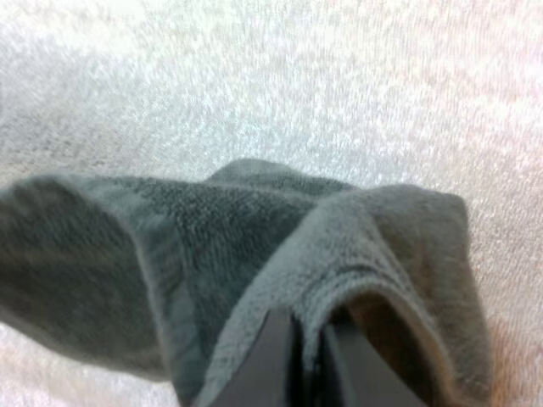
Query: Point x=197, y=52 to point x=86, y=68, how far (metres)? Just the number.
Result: 0.088
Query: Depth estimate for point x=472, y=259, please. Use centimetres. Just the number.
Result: 31.0
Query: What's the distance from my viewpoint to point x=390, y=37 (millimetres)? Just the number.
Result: 358
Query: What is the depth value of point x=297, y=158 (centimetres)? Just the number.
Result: 34.8
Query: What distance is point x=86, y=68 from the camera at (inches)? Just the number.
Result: 15.7
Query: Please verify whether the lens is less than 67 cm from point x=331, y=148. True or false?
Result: True.
